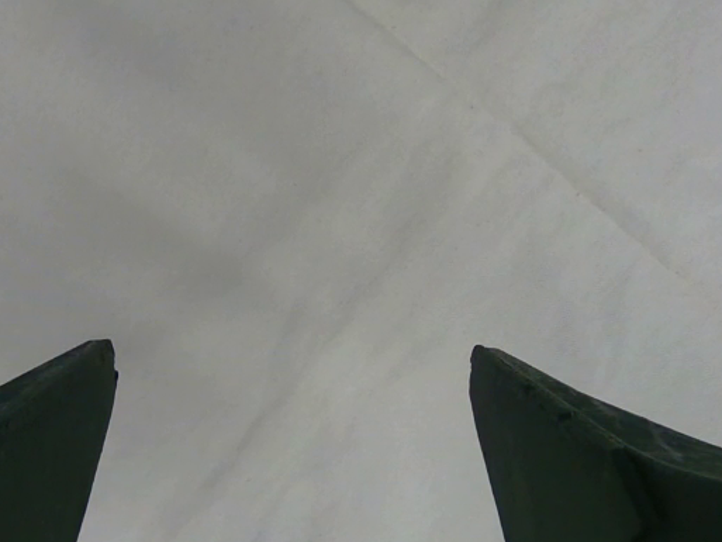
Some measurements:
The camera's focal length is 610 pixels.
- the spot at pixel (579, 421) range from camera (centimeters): 9.6
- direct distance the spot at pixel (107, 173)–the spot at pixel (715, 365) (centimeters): 26.9
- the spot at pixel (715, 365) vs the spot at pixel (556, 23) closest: spot at pixel (556, 23)
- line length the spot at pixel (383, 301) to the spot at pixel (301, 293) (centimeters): 3.4
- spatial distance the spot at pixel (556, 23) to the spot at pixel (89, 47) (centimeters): 17.5
